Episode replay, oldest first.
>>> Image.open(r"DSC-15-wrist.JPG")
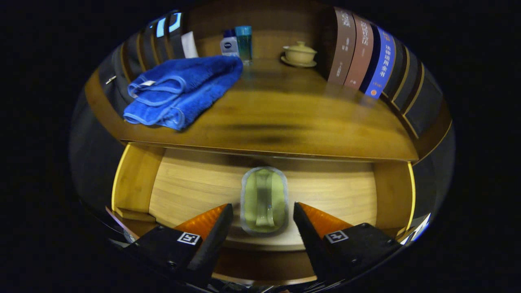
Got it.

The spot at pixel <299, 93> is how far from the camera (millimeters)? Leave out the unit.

176

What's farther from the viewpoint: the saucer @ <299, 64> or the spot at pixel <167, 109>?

saucer @ <299, 64>

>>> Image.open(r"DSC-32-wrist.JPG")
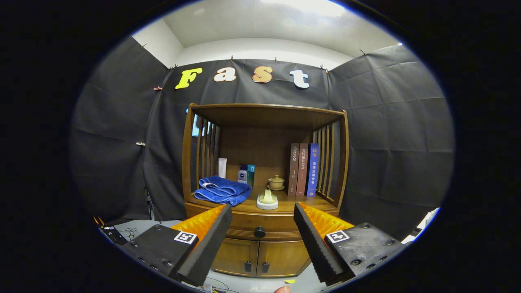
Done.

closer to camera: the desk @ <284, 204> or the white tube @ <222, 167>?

desk

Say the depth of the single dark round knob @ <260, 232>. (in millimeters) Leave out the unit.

335

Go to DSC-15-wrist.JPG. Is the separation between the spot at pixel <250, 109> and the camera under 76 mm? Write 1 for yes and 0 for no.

0

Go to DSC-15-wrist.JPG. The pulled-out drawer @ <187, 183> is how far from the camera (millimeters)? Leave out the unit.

225

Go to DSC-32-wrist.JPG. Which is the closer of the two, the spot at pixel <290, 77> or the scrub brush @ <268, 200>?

scrub brush @ <268, 200>

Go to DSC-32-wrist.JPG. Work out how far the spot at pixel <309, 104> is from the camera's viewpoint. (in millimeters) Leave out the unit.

1136

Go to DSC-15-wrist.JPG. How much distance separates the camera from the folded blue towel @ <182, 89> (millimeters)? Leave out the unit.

120

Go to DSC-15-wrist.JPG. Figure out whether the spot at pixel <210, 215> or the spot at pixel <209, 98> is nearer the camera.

spot at pixel <210, 215>

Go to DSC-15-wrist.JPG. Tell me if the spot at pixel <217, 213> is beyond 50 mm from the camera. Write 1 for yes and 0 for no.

1

